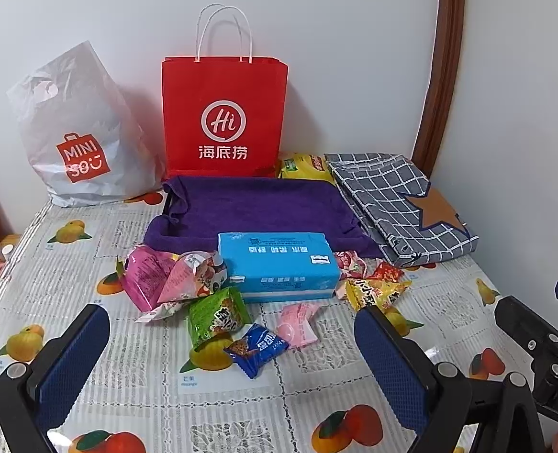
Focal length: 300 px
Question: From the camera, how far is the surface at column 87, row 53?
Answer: 342mm

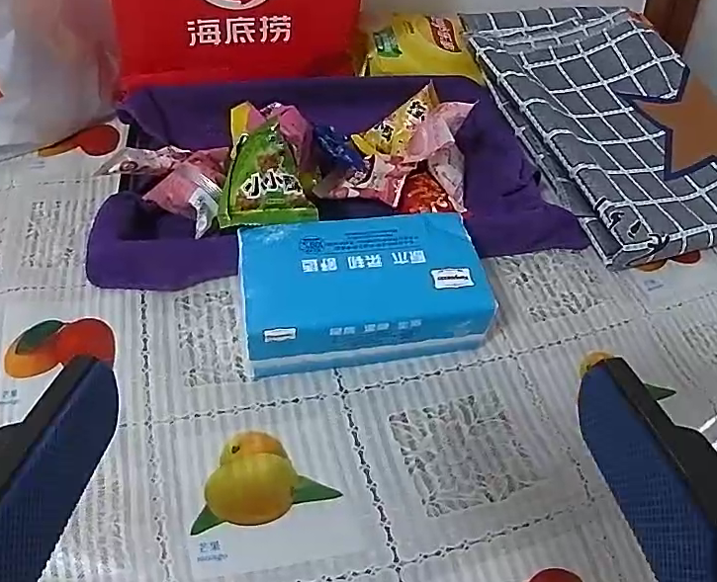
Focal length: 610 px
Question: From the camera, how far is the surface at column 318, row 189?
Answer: 480mm

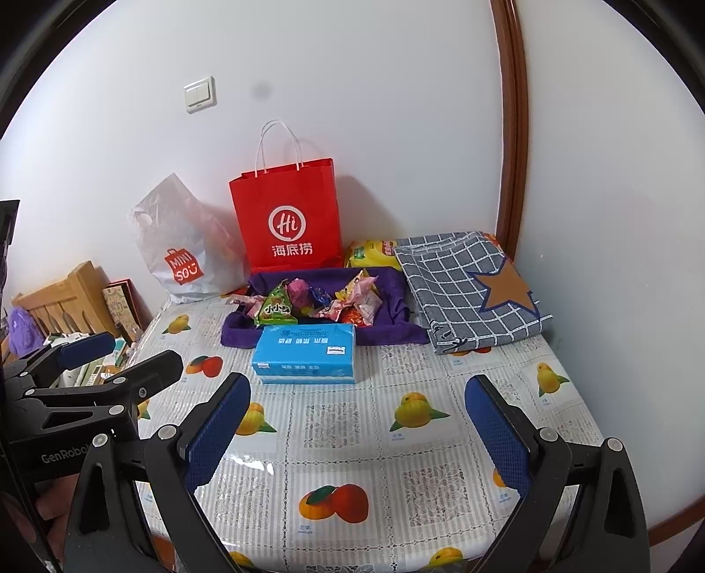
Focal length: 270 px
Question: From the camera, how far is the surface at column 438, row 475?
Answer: 276mm

